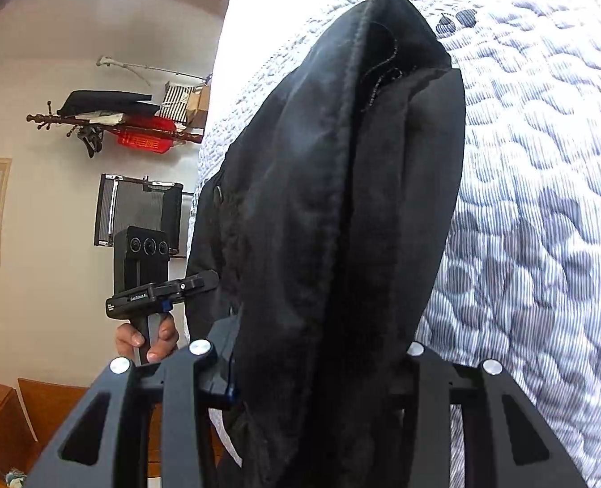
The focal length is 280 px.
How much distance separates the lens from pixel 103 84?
1596mm

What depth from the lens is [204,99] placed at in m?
2.00

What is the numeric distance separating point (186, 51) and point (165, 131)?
827mm

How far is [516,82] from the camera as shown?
0.335 feet

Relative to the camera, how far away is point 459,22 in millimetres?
128

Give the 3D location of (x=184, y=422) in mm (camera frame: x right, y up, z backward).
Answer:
(-26, -40, -48)

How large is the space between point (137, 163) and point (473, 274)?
94.53 inches

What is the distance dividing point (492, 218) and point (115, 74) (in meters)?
2.70

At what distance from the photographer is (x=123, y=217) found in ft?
4.89

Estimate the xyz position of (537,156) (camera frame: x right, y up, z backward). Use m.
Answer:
(0.125, 0.044, -0.098)

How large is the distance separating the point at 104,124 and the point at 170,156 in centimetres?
71.8

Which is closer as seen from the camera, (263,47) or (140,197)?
(263,47)

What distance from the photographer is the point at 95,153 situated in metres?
1.66

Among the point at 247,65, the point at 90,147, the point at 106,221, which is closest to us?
the point at 247,65

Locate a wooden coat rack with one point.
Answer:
[67, 120]

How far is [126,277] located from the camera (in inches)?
10.92

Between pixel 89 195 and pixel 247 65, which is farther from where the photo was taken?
pixel 89 195

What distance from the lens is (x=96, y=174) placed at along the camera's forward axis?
1.70 meters
